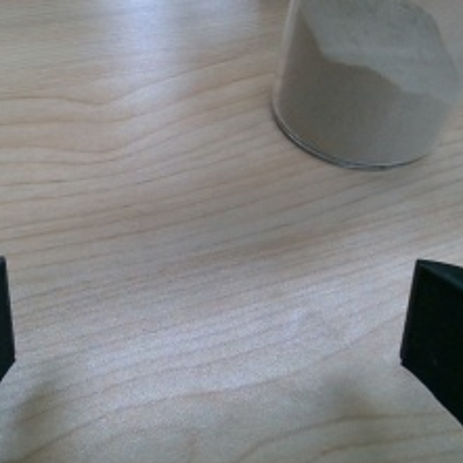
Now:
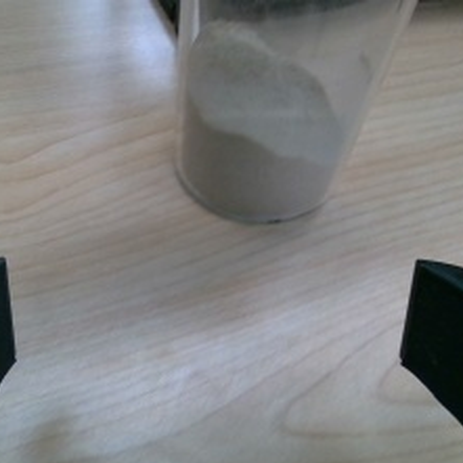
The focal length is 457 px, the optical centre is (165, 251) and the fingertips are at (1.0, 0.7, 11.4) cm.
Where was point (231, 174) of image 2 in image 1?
[338, 115]
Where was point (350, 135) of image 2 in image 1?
out of view
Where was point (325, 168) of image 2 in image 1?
[439, 112]
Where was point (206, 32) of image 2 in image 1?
out of view
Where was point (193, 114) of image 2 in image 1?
[306, 43]
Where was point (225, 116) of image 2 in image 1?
[339, 49]
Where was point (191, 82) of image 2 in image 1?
[307, 11]
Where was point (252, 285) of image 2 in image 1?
[362, 230]
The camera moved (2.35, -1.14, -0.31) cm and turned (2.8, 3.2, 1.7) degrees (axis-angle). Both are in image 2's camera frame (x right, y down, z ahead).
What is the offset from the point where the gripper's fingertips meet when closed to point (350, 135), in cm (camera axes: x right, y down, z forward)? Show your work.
Match in image 1: out of view, so can't triangulate
Depth by eye ≈ 13.7 cm
Right of the camera = (x - centre x) × depth / focal length = (350 - 165) × 13.7 / 457 = 5.5 cm
Down from the camera = (y - centre y) × depth / focal length = (135 - 251) × 13.7 / 457 = -3.5 cm
Offset = (right, down, depth) - fingertips = (5.5, -3.5, 13.7) - (1.0, 0.7, 11.4) = (4.5, -4.2, 2.3) cm
Is that point where the fingertips would close? no
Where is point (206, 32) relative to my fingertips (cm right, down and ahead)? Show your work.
Match in image 1: out of view, so can't triangulate
Depth by eye ≈ 12.0 cm
Right of the camera = (x - centre x) × depth / focal length = (206 - 165) × 12.0 / 457 = 1.1 cm
Down from the camera = (y - centre y) × depth / focal length = (32 - 251) × 12.0 / 457 = -5.8 cm
Offset = (right, down, depth) - fingertips = (1.1, -5.8, 12.0) - (1.0, 0.7, 11.4) = (0.1, -6.5, 0.6) cm
Is that point where the fingertips would close? no
